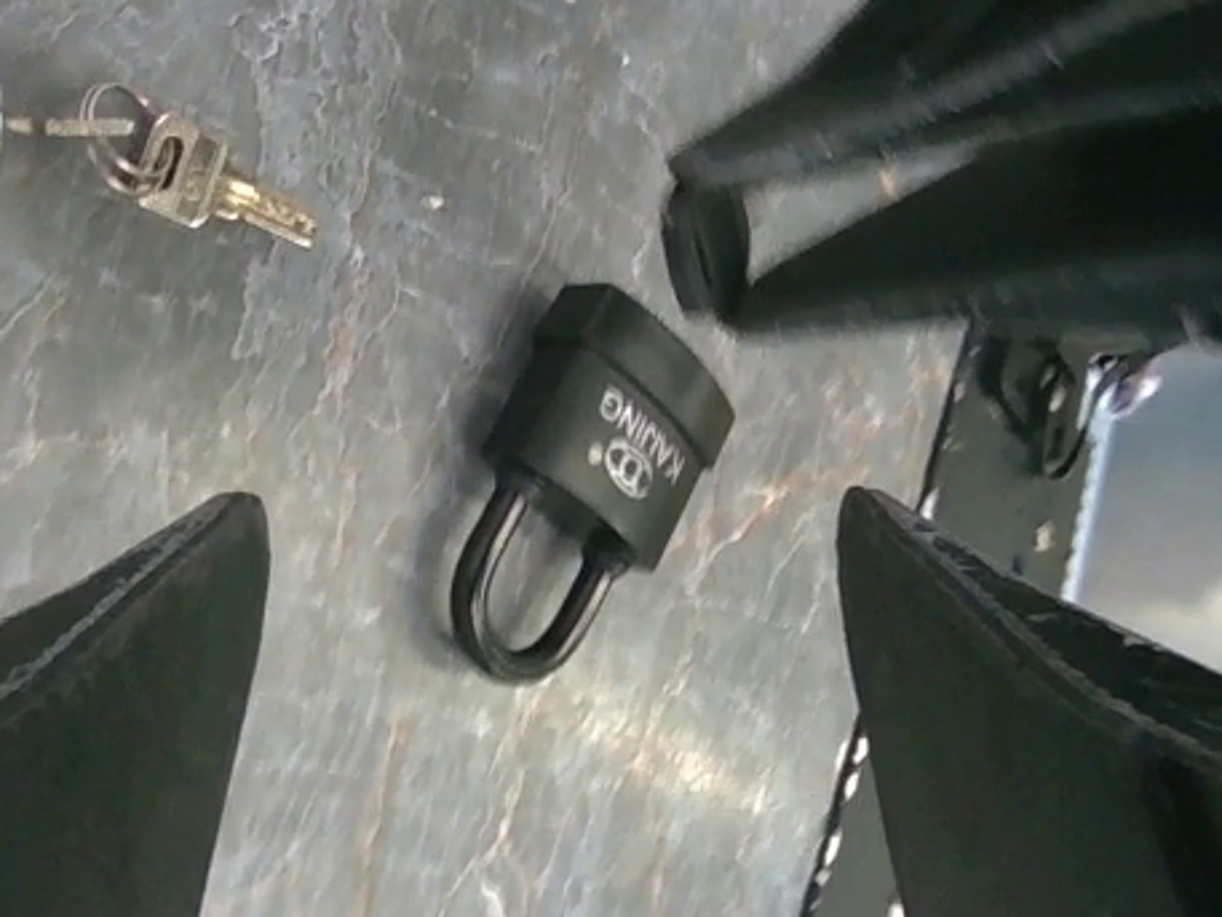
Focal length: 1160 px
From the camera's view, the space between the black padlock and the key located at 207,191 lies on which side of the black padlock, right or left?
left
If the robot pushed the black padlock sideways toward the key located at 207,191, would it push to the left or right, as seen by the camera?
left
